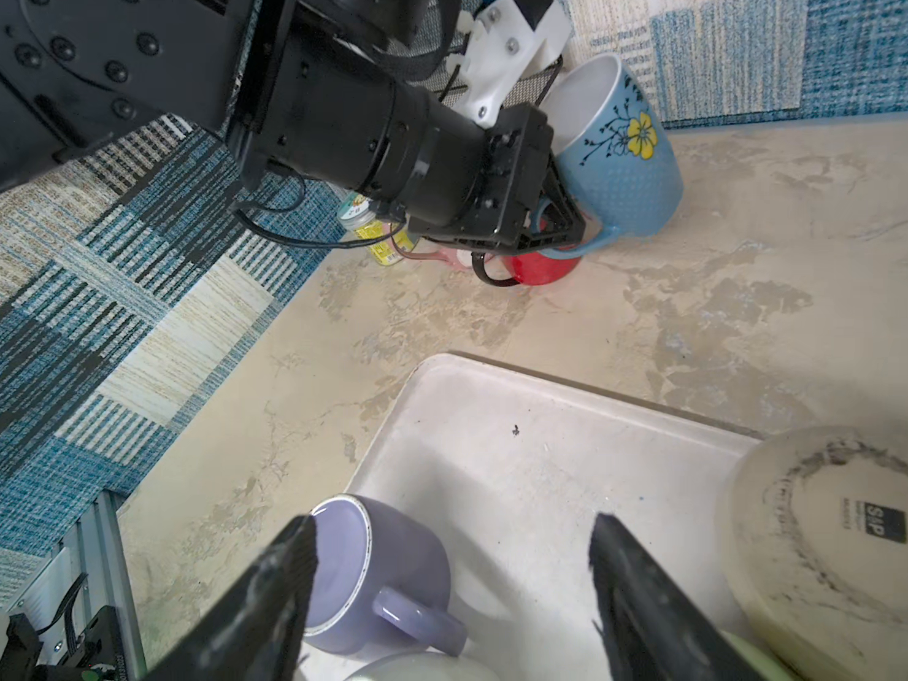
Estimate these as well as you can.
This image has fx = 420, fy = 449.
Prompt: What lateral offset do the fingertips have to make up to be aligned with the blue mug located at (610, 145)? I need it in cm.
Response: 9.6 centimetres to the right

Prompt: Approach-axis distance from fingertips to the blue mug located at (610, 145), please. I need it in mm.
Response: About 199 millimetres

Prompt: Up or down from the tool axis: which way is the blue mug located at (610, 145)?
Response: Up

